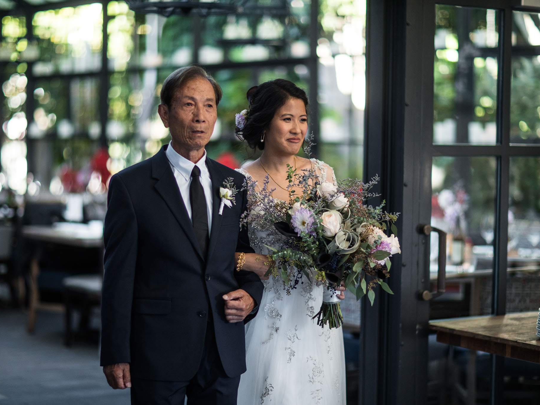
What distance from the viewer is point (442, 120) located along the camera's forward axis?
26.2 feet

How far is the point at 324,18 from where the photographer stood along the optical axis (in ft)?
27.0

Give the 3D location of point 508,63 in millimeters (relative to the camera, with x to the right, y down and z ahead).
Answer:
(1044, -610, 2805)

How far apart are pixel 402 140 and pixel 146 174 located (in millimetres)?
1137

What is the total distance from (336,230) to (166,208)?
0.56 m

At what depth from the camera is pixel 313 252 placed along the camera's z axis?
2.12m

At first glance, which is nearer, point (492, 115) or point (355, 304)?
point (355, 304)

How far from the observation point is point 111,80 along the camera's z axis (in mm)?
10905

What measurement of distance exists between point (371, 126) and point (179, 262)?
1174 millimetres

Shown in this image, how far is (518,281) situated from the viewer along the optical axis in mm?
3581

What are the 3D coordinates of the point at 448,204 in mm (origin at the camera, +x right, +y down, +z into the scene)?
(1456, 17, 5236)

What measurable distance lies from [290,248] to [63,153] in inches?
408

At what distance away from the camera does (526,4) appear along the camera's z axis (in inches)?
110

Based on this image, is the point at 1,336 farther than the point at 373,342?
Yes

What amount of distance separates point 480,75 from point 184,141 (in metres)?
6.65

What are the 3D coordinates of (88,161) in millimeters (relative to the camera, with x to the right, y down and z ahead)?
(-3186, -713, 11190)

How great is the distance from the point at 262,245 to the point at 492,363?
1230mm

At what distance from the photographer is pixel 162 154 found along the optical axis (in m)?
2.03

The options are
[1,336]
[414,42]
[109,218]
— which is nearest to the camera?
[109,218]

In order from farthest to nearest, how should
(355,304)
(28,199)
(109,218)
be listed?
(28,199), (355,304), (109,218)

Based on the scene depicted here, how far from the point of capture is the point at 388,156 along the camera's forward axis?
266 cm

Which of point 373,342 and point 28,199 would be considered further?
point 28,199

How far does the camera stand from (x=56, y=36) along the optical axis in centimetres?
1163
